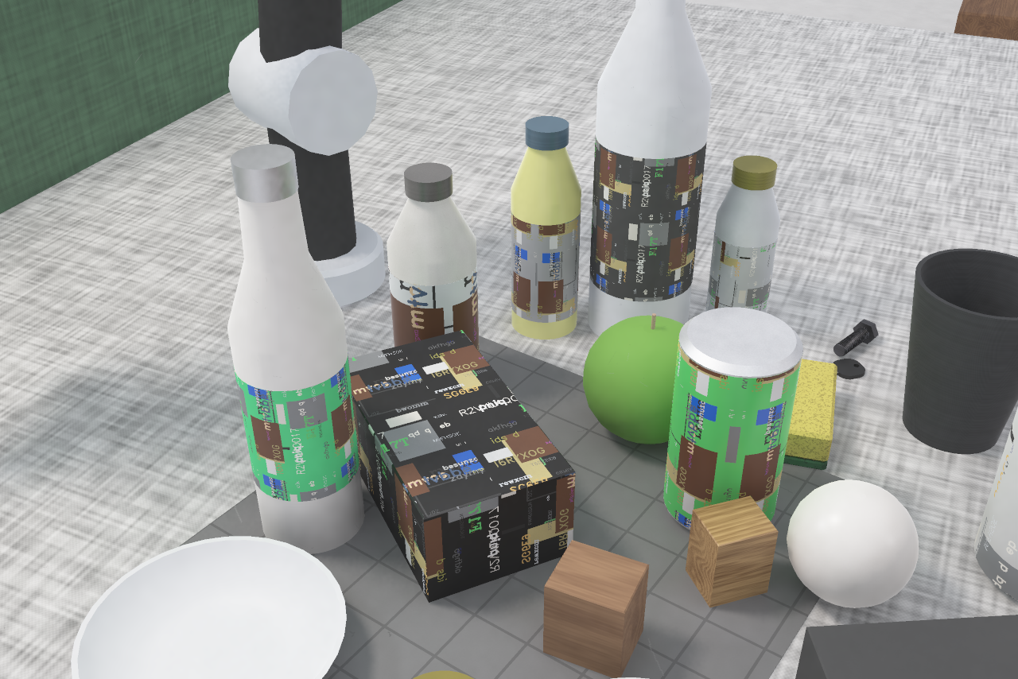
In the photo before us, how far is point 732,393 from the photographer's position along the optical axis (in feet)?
1.827

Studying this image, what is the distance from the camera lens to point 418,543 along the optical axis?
56.6 centimetres

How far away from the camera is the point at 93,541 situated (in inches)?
24.39

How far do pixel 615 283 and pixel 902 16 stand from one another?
3.271 metres

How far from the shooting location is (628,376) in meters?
0.646

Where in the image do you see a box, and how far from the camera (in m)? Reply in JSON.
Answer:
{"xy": [457, 465], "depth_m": 0.578}

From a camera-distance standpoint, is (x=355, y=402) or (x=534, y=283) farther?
(x=534, y=283)

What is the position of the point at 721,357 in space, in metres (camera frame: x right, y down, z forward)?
(0.111, 0.009, 0.557)

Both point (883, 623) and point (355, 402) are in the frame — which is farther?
point (355, 402)

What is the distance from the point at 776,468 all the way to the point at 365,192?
545 millimetres

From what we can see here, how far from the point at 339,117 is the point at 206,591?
13.85 inches

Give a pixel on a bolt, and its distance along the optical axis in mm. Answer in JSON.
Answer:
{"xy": [856, 338], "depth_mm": 774}

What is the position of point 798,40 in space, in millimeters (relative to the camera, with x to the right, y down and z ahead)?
(375, -388, 1382)

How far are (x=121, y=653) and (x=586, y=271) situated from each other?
480 millimetres

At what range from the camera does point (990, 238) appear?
3.038 ft

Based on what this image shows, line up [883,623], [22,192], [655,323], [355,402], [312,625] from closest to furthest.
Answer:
[883,623], [312,625], [355,402], [655,323], [22,192]

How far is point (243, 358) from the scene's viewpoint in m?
0.542

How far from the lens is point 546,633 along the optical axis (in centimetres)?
53.9

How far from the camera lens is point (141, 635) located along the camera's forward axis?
55.0cm
